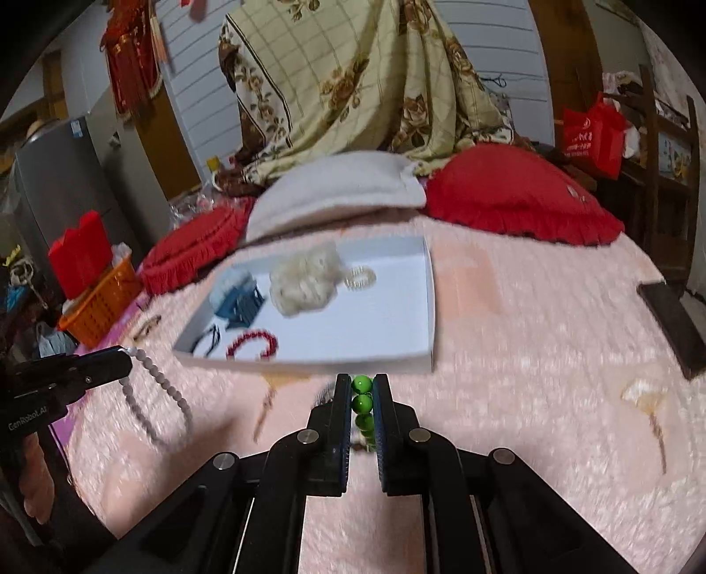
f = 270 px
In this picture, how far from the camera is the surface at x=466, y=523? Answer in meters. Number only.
0.043
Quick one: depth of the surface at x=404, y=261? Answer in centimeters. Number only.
37.3
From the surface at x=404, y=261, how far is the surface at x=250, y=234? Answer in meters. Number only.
0.346
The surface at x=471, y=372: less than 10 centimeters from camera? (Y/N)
N
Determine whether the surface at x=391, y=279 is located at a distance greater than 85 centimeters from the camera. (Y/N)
N
